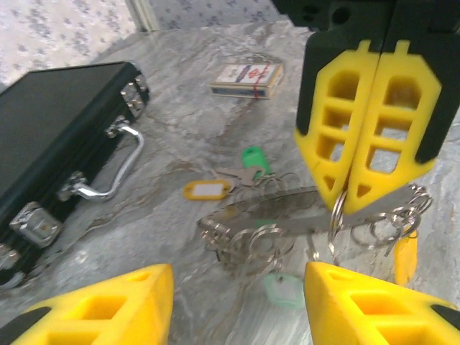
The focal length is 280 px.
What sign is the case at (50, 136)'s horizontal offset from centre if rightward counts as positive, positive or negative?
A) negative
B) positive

A

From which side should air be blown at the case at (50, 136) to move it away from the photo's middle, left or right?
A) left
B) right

B

